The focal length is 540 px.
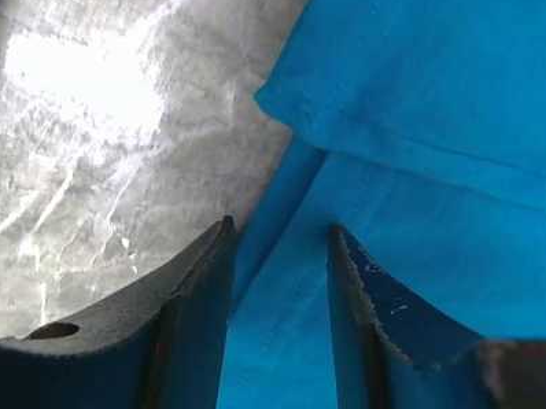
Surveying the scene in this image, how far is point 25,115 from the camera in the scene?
13.7 centimetres

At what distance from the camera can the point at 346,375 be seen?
0.094 metres

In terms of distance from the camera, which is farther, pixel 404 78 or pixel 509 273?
pixel 509 273

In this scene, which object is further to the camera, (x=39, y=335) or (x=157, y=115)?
(x=157, y=115)

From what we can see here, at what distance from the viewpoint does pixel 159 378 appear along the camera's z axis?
0.259 ft

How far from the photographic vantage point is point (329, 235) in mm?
145

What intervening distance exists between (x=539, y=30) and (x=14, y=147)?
0.447 feet

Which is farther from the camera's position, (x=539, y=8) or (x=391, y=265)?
(x=391, y=265)

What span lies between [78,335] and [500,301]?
134 mm

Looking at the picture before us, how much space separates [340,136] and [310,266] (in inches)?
1.67

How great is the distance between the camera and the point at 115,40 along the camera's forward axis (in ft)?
0.426

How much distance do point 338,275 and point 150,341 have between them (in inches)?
1.98

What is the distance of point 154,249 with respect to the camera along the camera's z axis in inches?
6.15

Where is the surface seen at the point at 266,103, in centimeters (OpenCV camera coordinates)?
(-0.1, -2.5, 13.2)

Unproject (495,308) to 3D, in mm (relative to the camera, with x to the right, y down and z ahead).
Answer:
(70, 32, 167)

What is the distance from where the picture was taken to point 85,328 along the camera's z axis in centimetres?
7.8

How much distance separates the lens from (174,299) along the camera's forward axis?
0.092m

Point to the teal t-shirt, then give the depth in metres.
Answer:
[523, 85], 0.131 metres
